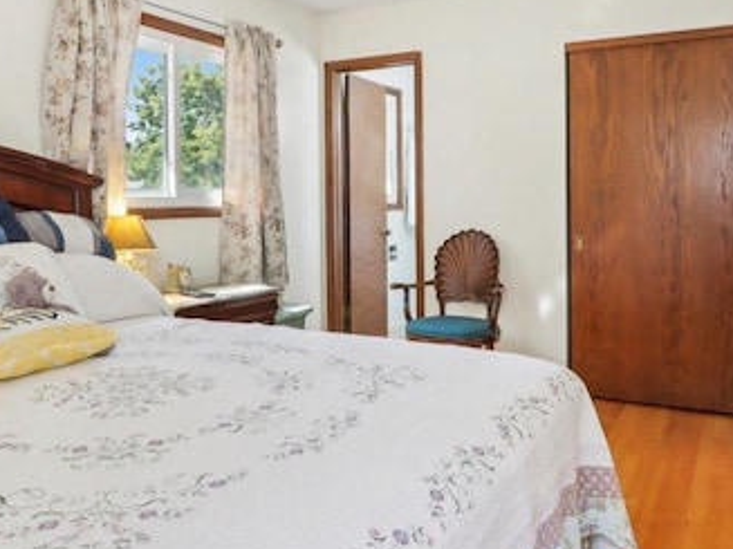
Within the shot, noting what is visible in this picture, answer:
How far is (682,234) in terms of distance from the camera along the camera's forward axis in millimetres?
3776

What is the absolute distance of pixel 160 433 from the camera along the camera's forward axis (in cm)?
133

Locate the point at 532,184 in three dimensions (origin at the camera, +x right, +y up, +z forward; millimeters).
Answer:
(1032, 566, 4169)

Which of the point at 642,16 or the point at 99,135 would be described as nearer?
the point at 99,135

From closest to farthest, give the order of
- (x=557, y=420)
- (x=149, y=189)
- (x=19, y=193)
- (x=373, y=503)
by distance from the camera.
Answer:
(x=373, y=503) < (x=557, y=420) < (x=19, y=193) < (x=149, y=189)

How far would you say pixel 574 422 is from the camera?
1847mm

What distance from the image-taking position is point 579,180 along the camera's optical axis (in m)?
4.01

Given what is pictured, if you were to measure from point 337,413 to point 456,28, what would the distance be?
347 centimetres

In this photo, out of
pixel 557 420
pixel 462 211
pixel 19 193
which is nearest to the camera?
pixel 557 420

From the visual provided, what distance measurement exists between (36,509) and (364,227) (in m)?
4.15

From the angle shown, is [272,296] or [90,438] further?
[272,296]

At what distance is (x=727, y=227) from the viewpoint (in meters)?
3.67

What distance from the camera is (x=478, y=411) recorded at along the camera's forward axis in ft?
4.96

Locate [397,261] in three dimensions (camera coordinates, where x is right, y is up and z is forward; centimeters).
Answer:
(28, 14, 602)

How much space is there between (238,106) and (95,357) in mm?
2264

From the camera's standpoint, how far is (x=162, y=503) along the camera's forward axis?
40.3 inches

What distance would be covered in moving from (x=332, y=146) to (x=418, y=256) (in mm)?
988

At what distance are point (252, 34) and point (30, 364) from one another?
2.74m

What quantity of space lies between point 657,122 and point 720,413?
1.64 meters

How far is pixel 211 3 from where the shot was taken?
3780 mm

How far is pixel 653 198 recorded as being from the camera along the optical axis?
3818 millimetres

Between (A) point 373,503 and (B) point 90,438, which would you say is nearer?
(A) point 373,503

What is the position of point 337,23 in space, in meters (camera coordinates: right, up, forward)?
(-0.21, 1.79, 4.67)
